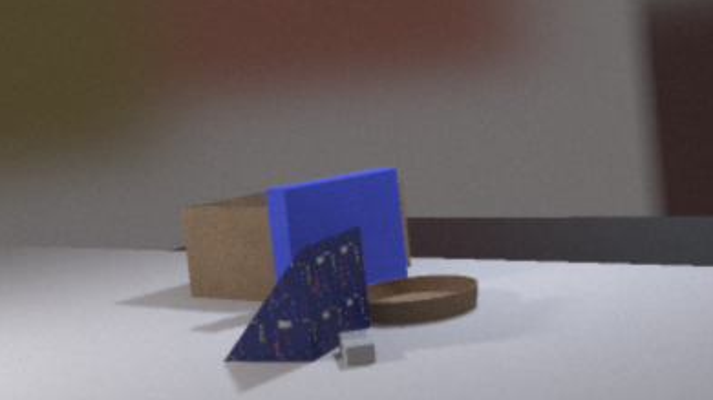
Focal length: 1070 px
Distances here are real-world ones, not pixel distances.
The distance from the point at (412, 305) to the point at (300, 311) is 15.5 centimeters.
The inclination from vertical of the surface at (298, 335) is 0 degrees.
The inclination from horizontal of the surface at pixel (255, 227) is 90 degrees.
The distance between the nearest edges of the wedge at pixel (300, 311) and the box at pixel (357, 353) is 0.9 centimeters.
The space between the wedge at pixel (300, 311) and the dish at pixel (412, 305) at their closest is 1.0 centimeters.
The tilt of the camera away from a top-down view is 84 degrees.
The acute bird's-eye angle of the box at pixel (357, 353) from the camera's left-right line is 82 degrees.
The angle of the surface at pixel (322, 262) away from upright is 0 degrees.
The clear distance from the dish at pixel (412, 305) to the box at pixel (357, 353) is 8.7 centimeters.
